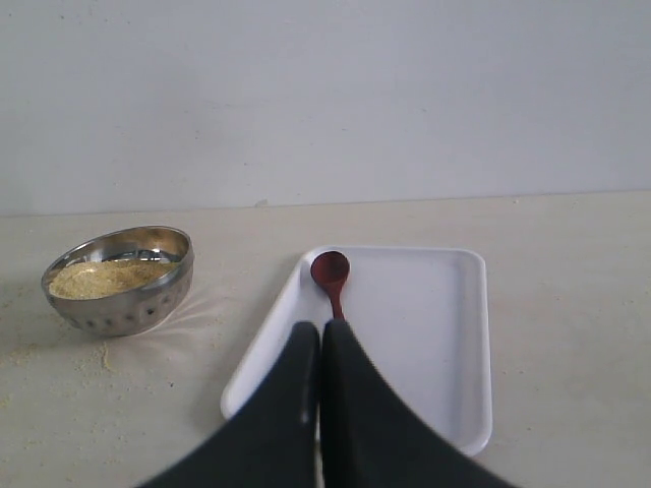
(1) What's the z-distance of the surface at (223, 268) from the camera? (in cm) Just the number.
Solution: 58.7
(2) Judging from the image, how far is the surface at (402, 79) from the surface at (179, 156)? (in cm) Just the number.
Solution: 33.0
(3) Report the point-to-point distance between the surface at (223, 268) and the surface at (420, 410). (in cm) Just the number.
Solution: 30.0
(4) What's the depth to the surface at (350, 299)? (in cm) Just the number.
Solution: 50.1
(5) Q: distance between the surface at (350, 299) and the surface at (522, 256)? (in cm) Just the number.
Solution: 19.3
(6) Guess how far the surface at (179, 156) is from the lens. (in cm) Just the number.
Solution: 72.1
